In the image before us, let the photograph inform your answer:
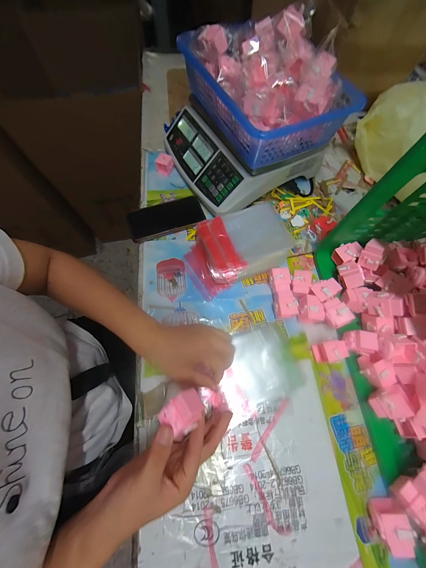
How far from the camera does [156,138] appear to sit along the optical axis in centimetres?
55.9

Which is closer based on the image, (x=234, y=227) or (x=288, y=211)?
(x=234, y=227)

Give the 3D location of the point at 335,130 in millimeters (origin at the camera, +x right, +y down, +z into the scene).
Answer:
(223, -280, 379)

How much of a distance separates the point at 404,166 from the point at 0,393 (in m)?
0.50

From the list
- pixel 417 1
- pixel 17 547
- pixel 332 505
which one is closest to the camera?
pixel 17 547

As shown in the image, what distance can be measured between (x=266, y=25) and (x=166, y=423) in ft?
2.10

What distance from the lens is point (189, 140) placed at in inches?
18.60

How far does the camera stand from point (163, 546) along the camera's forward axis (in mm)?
282

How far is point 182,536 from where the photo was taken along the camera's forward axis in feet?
0.93

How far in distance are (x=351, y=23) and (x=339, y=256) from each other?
52.5 cm

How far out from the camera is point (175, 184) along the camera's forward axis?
500 millimetres

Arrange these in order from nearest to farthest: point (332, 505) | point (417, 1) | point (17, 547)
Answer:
1. point (17, 547)
2. point (332, 505)
3. point (417, 1)

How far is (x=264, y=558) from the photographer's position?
27.7 cm

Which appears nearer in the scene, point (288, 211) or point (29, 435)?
point (29, 435)

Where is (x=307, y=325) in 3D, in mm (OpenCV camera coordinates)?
(177, 78, 389)

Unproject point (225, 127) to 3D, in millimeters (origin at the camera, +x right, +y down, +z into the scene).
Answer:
(23, -298, 395)

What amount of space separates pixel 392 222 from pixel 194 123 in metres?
0.45

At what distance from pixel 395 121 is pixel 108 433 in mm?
795

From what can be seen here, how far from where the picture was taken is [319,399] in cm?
34.6

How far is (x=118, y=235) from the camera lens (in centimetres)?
118.9

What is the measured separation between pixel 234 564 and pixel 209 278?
1.334 ft

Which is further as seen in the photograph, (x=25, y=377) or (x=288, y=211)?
(x=288, y=211)

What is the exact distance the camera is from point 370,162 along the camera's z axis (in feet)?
1.59
